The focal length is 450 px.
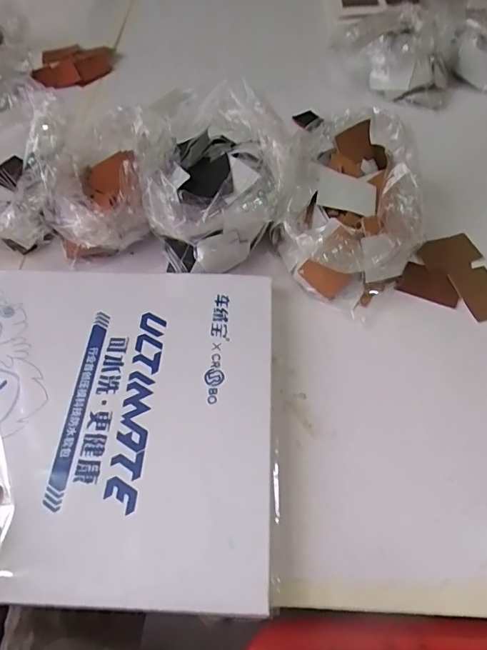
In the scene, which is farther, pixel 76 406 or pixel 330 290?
pixel 330 290

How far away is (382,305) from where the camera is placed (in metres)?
0.49

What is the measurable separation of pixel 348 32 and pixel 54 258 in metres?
0.61

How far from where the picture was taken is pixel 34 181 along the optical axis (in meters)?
0.53

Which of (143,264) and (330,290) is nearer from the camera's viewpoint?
(330,290)

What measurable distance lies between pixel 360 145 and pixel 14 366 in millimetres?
446

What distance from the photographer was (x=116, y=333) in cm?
44.3

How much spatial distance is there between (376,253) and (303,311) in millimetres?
95

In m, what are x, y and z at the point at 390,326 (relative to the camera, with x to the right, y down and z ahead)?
(0.153, 0.002, 0.470)

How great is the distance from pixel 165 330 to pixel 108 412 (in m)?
0.10

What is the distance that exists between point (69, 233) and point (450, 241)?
0.44 meters

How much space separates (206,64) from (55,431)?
93.9 centimetres

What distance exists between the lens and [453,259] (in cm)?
51.4

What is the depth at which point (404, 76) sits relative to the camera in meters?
0.67

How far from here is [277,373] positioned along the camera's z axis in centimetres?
43.1

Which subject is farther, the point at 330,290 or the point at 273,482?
the point at 330,290

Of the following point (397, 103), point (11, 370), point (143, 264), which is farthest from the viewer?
point (397, 103)

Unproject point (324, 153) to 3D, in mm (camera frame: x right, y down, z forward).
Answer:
(95, -200, 528)

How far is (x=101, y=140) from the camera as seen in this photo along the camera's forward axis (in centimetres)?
61.3

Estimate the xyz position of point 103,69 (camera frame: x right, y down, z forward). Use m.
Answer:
(-0.245, -0.446, 0.787)

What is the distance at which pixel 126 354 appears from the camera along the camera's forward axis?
1.411ft

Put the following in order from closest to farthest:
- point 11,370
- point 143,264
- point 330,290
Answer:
point 11,370 < point 330,290 < point 143,264

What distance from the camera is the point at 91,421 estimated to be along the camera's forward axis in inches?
15.45
